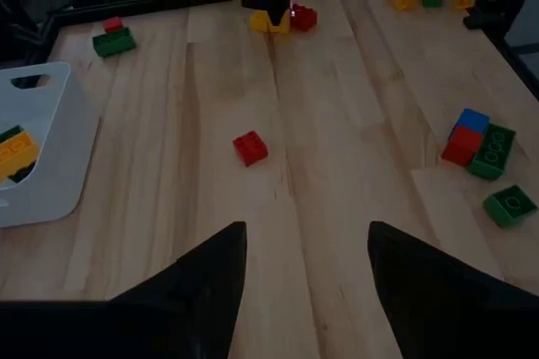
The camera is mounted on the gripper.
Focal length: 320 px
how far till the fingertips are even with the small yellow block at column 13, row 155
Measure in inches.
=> approx. 10.2 inches
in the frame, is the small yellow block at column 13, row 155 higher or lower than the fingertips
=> higher
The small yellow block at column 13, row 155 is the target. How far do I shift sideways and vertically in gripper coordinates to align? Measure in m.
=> left by 0.321 metres, down by 0.041 metres
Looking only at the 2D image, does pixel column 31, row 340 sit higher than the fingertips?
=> no
